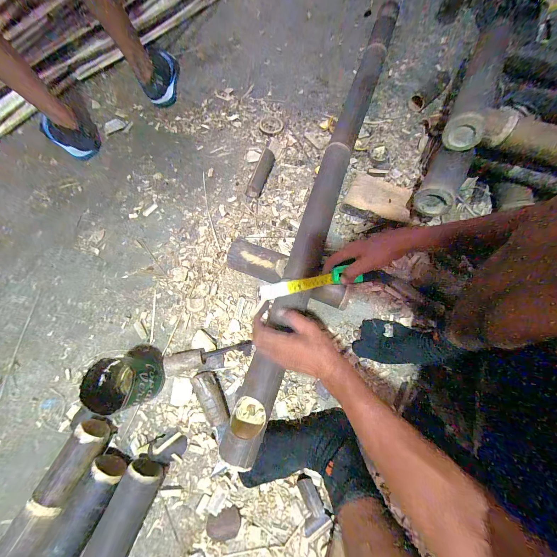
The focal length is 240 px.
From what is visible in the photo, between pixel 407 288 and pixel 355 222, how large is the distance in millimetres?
211

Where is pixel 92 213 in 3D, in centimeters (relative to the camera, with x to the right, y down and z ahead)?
(-52.3, -18.3, 67.7)

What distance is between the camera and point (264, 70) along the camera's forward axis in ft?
2.556

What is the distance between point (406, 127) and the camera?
2.390 feet

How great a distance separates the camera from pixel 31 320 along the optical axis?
22.95 inches

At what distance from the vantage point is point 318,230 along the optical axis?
640mm

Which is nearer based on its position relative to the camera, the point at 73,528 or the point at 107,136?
the point at 73,528

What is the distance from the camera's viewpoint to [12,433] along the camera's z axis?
20.46 inches

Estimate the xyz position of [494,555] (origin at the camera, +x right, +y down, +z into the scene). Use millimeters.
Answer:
(181, 233, 202)

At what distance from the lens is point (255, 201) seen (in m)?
0.680

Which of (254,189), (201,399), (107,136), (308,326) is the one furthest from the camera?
(107,136)

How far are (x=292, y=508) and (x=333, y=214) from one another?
667 millimetres

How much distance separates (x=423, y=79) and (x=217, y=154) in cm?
64.2

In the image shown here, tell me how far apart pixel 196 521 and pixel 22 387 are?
482 millimetres

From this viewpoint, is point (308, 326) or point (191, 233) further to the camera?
point (191, 233)

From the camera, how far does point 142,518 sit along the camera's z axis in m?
0.477

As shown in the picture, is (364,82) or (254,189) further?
(364,82)

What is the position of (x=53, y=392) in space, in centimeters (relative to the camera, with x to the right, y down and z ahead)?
(-50.5, 25.7, 54.2)

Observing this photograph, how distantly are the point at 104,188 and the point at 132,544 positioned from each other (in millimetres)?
838

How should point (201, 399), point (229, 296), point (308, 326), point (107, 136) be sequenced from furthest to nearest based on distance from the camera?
point (107, 136) → point (229, 296) → point (201, 399) → point (308, 326)

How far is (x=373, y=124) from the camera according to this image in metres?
0.713

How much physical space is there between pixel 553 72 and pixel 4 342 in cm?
144.1

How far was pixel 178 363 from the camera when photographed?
514mm
